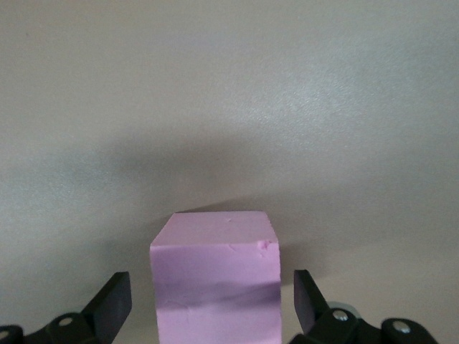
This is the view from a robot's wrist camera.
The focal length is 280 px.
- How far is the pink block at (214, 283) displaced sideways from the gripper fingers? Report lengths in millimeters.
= right 2
